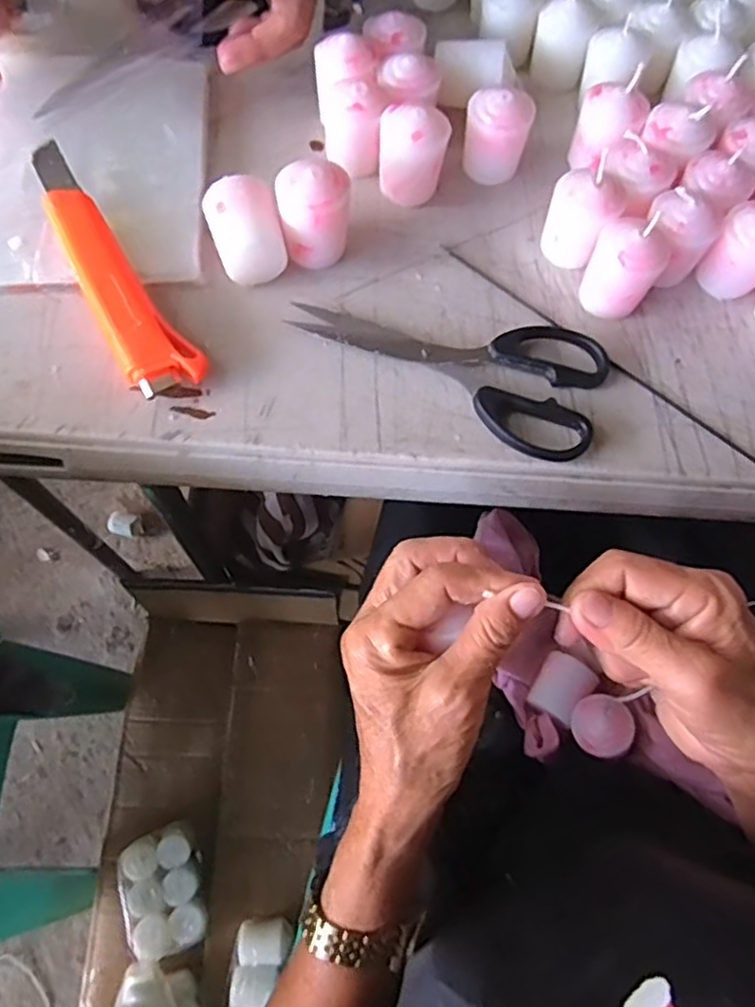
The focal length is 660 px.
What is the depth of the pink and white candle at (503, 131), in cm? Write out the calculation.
Edge pixels: (499, 87), (499, 185)
Real size parallel to the image plane: about 5.7 cm
Size in pixels = 185 - 87 = 98 px
Depth = focal length * real size / size in pixels = 660 * 5.7 / 98 = 38.4 cm
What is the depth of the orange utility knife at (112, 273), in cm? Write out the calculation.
Edge pixels: (33, 153), (196, 385)
Real size parallel to the image plane: about 15.2 cm
Size in pixels = sqrt((196 - 33)^2 + (385 - 153)^2) = 284 px
Depth = focal length * real size / size in pixels = 660 * 15.2 / 284 = 35.3 cm
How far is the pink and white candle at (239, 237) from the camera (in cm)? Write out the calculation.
Edge pixels: (230, 175), (260, 285)
Real size parallel to the image plane: about 6.2 cm
Size in pixels = sqrt((260 - 230)^2 + (285 - 175)^2) = 114 px
Depth = focal length * real size / size in pixels = 660 * 6.2 / 114 = 35.9 cm
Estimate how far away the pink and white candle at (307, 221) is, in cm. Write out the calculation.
Edge pixels: (311, 158), (311, 270)
Real size parallel to the image plane: about 6.1 cm
Size in pixels = 270 - 158 = 112 px
Depth = focal length * real size / size in pixels = 660 * 6.1 / 112 = 35.9 cm
